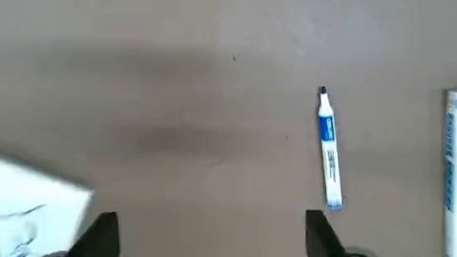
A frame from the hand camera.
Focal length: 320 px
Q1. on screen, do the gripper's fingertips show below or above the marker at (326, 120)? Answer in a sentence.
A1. In the image, the gripper's fingertips are below the marker at (326, 120).

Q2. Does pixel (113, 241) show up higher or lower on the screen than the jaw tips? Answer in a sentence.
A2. In the image, pixel (113, 241) appears lower than the jaw tips.

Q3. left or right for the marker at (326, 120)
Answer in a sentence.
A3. Relative to the gripper, the marker is on the right.

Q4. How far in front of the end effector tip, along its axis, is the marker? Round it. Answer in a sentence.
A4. Counting only the direction the gripper points, the marker is ahead of the jaw tips by 0.19 m.

